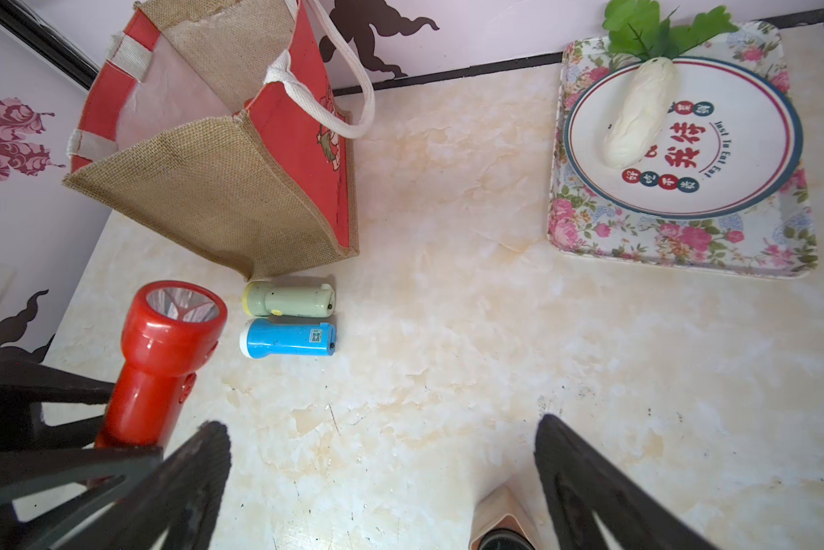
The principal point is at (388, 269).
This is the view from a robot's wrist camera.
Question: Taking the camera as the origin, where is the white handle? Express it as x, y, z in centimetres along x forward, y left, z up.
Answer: (24.5, 8.0, 13.4)

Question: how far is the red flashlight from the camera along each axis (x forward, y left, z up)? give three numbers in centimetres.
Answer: (16.3, 10.6, -2.8)

